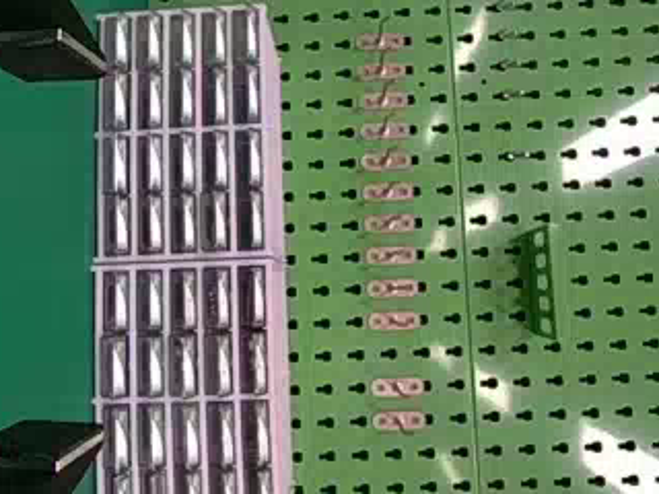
distance from camera to point 349,114? [mm] Just the number. -> 713
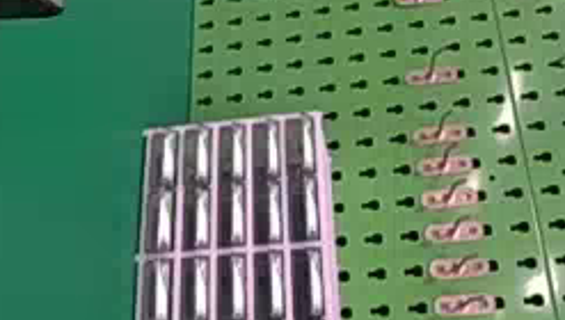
distance from camera to point 435,204? [mm] Just the number. -> 681
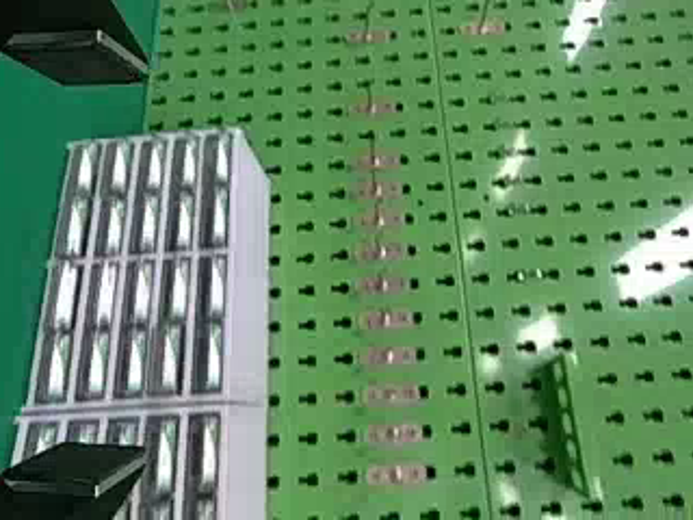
distance from camera to point 432,146? [mm] Just the number. -> 728
